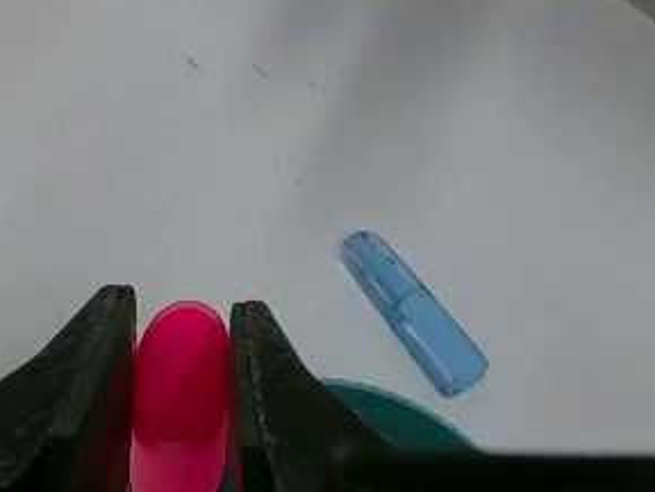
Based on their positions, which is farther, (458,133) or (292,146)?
(458,133)

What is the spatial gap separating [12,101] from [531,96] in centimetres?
31.1

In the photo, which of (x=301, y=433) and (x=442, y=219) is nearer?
(x=301, y=433)

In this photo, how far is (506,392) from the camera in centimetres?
42.9

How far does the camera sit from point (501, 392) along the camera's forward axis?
1.403ft

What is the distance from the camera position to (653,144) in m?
0.581

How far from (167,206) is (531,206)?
212mm

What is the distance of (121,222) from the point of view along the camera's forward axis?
373 mm

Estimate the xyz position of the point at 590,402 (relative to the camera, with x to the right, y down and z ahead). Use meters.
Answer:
(0.125, 0.075, 0.452)

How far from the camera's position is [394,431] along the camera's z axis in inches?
11.24

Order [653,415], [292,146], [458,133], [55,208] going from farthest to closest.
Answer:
[458,133], [653,415], [292,146], [55,208]

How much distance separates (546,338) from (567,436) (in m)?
0.049

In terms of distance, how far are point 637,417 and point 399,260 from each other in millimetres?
147

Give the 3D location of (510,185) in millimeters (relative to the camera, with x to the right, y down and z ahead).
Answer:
(98, -33, 500)

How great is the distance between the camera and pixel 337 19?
50.0 centimetres

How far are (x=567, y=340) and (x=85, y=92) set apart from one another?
266 mm

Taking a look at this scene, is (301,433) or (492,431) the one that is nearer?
(301,433)

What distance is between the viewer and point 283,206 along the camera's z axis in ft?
1.373

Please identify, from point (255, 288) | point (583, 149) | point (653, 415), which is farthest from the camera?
point (583, 149)

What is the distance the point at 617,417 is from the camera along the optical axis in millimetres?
455

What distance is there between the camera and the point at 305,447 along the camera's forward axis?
8.5 centimetres

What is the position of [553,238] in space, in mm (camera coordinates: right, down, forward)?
(119, -5, 496)

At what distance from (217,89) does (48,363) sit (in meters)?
0.340
